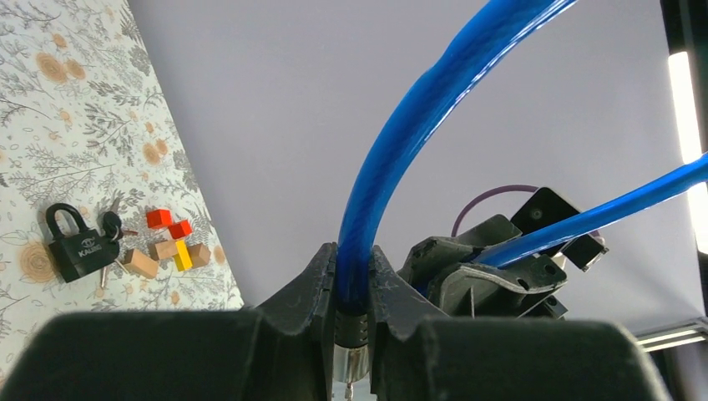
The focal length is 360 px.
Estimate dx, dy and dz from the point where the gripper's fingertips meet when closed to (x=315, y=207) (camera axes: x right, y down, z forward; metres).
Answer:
(-0.084, -0.012, 0.619)

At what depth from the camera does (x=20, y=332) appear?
0.345 metres

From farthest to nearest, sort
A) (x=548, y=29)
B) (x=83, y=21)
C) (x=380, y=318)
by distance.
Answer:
(x=548, y=29) > (x=83, y=21) > (x=380, y=318)

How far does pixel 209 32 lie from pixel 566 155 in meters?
0.754

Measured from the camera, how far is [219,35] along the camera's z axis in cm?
71.7

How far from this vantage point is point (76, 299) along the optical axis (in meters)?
0.408

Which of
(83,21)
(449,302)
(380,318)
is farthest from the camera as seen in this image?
(83,21)

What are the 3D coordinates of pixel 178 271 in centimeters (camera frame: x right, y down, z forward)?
(-29.7, 11.2, 59.7)

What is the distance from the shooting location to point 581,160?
70.2 centimetres

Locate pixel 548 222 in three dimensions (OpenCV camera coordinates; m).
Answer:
(0.142, 0.014, 0.263)

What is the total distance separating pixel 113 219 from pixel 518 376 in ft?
1.864

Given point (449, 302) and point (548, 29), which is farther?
point (548, 29)

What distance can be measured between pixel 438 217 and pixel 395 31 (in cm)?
38.0

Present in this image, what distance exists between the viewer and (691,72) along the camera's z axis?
186.0cm

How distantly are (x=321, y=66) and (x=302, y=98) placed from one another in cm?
7.4

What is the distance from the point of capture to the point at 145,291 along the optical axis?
1.686 feet

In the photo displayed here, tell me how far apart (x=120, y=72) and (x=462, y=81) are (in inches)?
27.35

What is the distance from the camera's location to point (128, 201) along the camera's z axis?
0.534 meters

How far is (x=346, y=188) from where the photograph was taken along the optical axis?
0.756 metres

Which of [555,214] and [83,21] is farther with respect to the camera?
[83,21]

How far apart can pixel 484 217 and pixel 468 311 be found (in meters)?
0.589

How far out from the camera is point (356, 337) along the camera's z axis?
12.0cm

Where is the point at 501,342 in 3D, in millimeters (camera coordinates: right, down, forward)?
(13, 13, 32)

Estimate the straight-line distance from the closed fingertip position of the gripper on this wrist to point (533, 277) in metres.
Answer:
0.129

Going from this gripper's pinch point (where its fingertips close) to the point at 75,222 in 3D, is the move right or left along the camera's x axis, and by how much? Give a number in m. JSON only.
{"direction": "left", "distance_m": 0.334}

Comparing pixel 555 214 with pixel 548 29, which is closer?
pixel 555 214

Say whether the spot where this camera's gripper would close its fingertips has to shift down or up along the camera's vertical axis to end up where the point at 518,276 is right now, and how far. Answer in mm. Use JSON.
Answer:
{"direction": "down", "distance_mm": 24}
